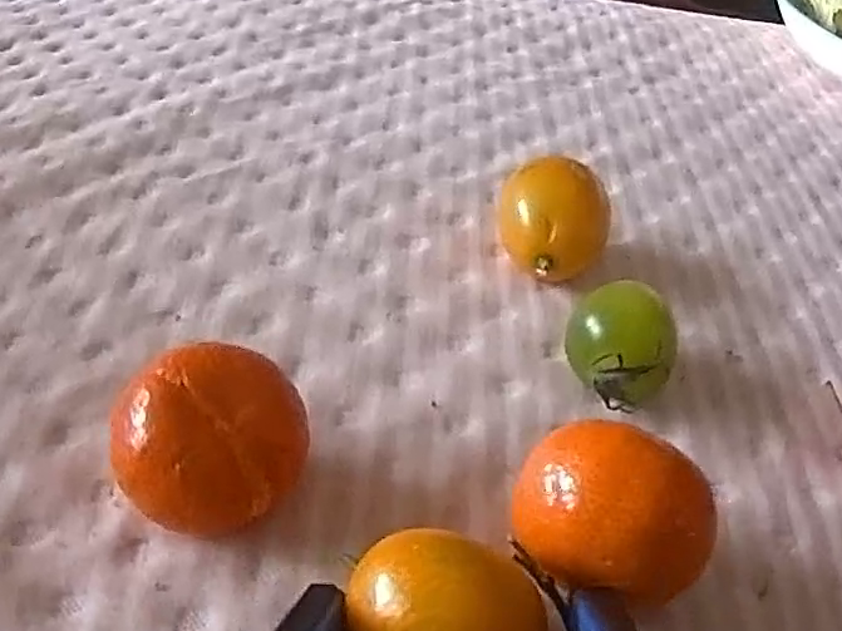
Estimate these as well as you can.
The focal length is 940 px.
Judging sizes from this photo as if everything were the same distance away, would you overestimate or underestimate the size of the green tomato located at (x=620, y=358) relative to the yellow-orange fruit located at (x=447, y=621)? Underestimate.
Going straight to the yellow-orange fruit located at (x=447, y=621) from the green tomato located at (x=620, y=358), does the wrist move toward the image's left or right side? Left.
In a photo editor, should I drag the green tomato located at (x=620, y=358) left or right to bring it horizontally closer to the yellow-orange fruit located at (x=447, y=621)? Left.
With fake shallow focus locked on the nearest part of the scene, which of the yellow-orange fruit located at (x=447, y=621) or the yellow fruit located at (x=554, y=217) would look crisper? The yellow-orange fruit.
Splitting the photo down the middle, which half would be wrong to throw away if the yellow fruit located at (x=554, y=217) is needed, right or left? Right.
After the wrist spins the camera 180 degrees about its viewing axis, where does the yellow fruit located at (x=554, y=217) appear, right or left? Left.
